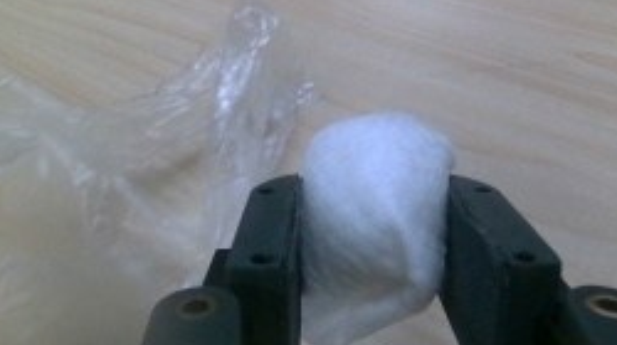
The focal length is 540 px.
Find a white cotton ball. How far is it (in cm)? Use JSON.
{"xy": [378, 156], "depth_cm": 10.1}
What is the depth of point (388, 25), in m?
0.221
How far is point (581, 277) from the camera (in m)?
0.153
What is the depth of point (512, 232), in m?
0.082
